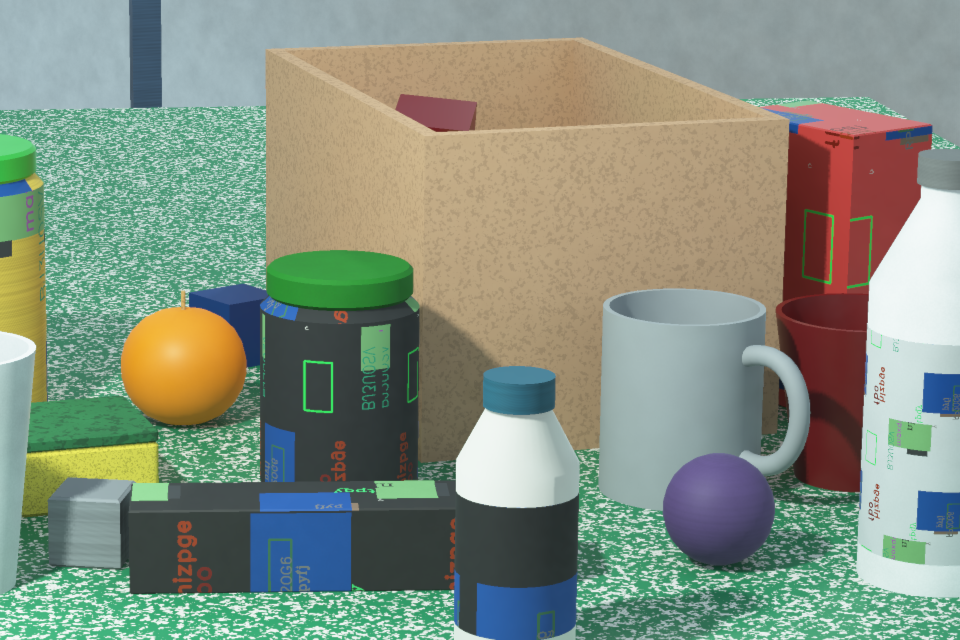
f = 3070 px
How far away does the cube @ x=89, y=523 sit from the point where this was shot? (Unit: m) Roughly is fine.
1.4 m
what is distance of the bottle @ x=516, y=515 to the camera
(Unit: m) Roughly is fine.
1.3 m
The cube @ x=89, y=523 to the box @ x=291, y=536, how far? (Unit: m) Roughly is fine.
0.1 m
